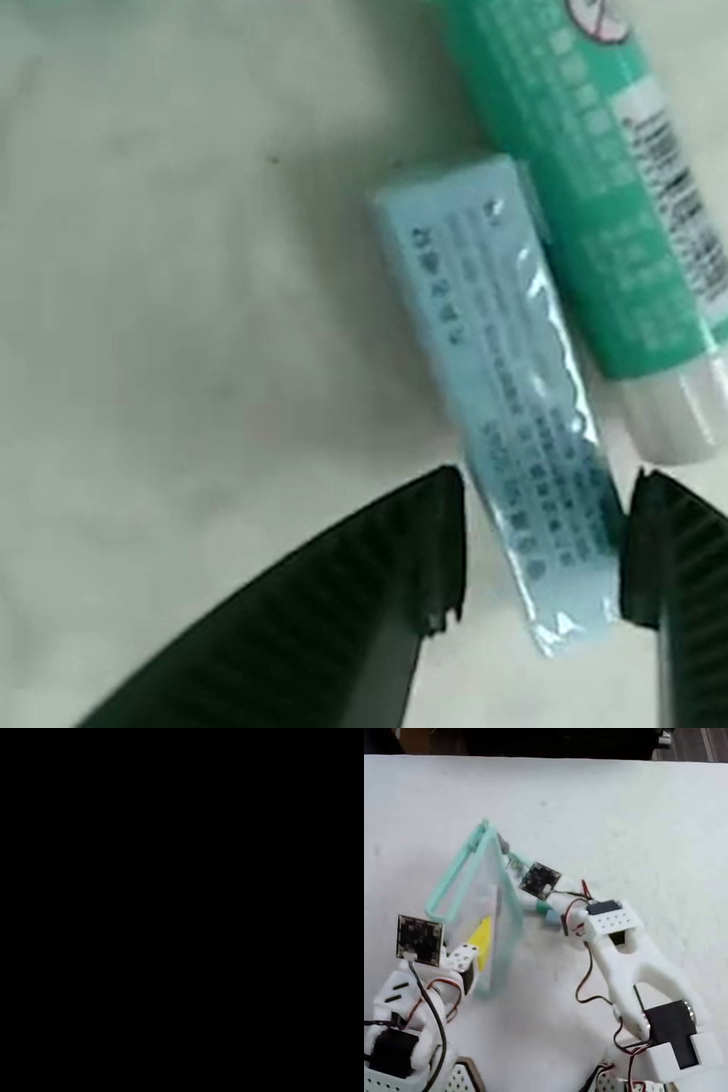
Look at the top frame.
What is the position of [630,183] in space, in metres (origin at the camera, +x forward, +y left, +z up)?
(0.123, -0.033, 0.022)

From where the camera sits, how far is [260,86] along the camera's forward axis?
130 mm

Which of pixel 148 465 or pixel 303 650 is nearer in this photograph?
pixel 303 650

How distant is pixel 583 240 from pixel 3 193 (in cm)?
7.1

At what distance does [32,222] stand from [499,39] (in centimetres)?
6.1

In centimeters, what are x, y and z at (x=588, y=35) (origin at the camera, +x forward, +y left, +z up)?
(11.9, -2.6, 3.9)

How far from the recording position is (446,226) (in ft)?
0.403

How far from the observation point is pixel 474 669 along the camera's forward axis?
149 mm

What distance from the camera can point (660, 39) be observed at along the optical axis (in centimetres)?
13.1

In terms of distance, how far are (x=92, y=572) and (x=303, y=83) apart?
0.226ft

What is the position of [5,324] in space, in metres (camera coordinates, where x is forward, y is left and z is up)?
(0.134, 0.043, 0.005)

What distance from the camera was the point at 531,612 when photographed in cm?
13.3

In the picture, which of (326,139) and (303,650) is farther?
(326,139)

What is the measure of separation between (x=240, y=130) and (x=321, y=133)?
0.033 feet

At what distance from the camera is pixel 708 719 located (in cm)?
8.5

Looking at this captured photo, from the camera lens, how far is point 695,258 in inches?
4.98

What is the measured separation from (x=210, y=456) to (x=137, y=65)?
5.0 cm

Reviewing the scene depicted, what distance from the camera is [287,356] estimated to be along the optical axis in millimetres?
138

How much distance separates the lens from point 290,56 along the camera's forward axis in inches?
5.11

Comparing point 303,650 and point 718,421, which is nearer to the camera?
point 303,650
